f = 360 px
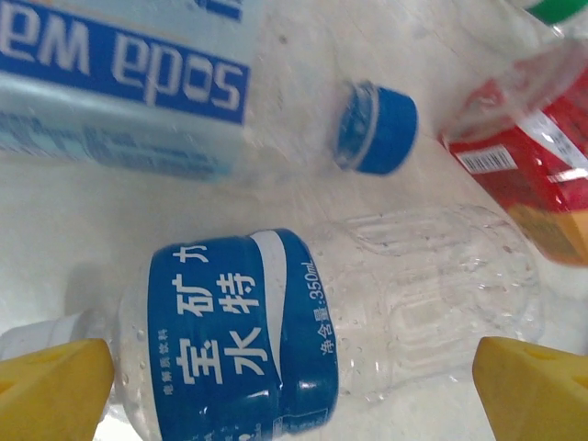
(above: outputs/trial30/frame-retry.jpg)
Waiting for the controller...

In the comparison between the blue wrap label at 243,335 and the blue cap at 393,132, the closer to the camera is the blue wrap label.
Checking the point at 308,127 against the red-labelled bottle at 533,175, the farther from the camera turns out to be the red-labelled bottle at 533,175.
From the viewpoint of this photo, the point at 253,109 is 9cm away.
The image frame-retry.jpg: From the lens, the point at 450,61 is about 18cm away.
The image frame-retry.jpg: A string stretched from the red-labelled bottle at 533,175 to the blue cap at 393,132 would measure 7cm.
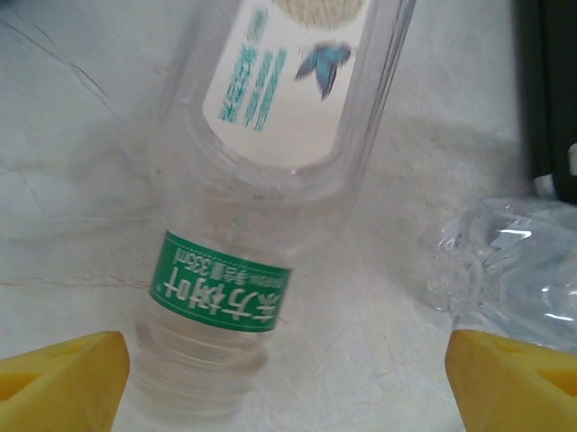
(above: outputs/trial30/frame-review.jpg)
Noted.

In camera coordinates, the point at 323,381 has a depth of 14cm.
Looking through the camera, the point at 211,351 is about 13cm away.
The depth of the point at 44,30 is 12cm.
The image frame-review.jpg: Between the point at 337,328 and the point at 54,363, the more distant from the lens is the point at 337,328.
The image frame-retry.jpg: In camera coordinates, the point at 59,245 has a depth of 13cm.
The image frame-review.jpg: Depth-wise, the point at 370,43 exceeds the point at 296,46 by 7cm.
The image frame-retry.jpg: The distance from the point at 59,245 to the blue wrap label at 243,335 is 9cm.
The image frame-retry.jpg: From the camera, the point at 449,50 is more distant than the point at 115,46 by 10cm.
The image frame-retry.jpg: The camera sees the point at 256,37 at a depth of 9cm.
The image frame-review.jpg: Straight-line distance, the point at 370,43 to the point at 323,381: 14cm.
